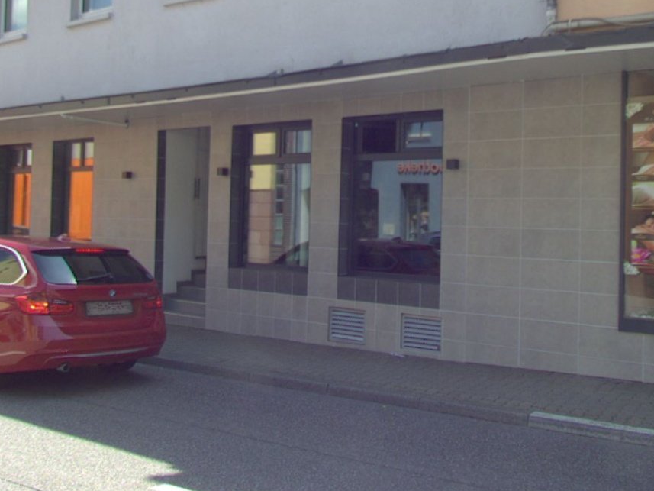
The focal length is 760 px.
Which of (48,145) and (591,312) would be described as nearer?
(591,312)

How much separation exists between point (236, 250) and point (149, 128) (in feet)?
8.20

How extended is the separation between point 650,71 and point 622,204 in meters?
1.27

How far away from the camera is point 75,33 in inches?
498

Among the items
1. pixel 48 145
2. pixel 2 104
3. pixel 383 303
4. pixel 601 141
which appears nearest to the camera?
pixel 601 141

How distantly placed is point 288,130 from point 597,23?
4.20 meters

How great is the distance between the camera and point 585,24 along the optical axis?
737 cm

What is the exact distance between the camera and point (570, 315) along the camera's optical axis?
750 centimetres

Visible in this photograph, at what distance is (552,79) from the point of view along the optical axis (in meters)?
7.62

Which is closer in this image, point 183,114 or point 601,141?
point 601,141

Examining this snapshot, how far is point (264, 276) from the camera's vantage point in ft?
32.8

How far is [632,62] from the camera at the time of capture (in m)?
7.14

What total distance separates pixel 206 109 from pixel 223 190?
1124 millimetres

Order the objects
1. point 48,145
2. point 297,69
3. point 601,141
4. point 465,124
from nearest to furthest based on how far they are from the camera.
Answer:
point 601,141 → point 465,124 → point 297,69 → point 48,145

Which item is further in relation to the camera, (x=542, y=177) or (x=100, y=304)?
(x=542, y=177)

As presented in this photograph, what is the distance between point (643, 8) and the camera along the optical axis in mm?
7151

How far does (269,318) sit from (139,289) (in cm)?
319

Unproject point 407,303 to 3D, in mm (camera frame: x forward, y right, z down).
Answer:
(8608, 914, 627)

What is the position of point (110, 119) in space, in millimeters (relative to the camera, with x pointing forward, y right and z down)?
(11857, -3401, -1924)

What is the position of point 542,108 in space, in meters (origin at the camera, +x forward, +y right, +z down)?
(7.66, 2.20, -1.36)

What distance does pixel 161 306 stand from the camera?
7.20m

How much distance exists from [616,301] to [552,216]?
1002 millimetres

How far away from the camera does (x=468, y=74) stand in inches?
315
